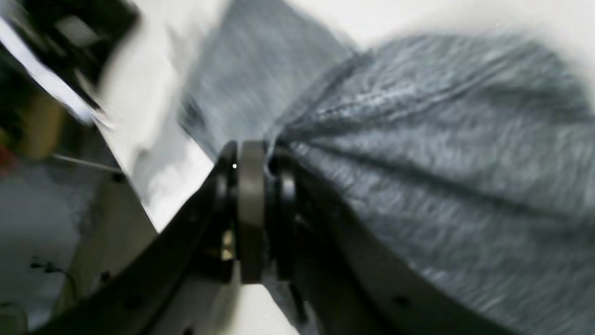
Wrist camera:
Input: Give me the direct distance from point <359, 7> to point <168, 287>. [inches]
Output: About 8.9 in.
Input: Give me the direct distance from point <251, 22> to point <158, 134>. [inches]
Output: About 5.8 in.
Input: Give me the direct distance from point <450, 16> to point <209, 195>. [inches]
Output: About 7.2 in.
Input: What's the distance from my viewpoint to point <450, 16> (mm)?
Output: About 199 mm.
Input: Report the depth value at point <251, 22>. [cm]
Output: About 28.5 cm.
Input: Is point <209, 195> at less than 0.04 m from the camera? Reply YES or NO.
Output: NO.
